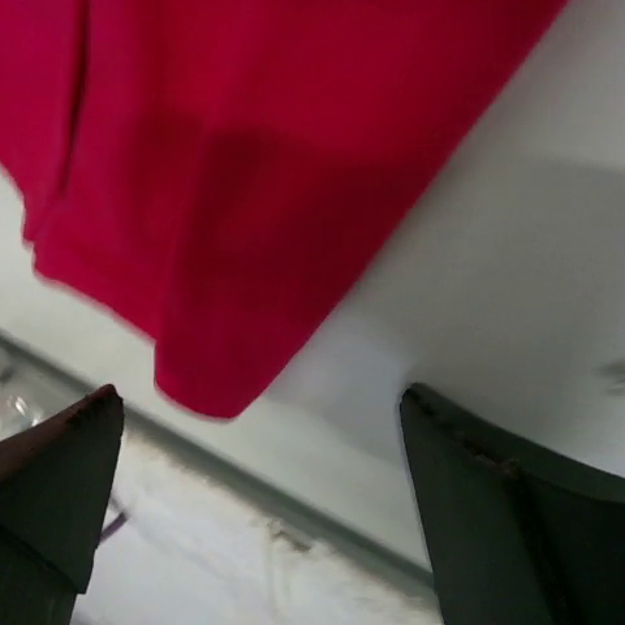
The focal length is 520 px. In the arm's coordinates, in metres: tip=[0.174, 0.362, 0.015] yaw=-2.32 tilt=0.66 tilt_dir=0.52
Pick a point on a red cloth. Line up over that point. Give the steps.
Red cloth: at (214, 156)
Where the gripper would land: (298, 361)
Offset right in the image ≈ -0.023 m
Offset up in the image ≈ 0.063 m
Image right, in the arm's axes = (cos(yaw), sin(yaw)) = (cos(-2.32), sin(-2.32)) = (-0.681, -0.732)
Image up, in the arm's axes = (-sin(yaw), cos(yaw)) = (0.732, -0.681)
Move = offset right × image right + offset up × image up = -0.023 × (-0.681, -0.732) + 0.063 × (0.732, -0.681) = (0.062, -0.026) m
Goal = tip + move = (0.174, 0.362) + (0.062, -0.026) = (0.236, 0.336) m
Distance to move = √(0.062² + (-0.026)²) = 0.067 m
Lined up already (within 0.02 m)? 0.067 ≥ 0.02, so no
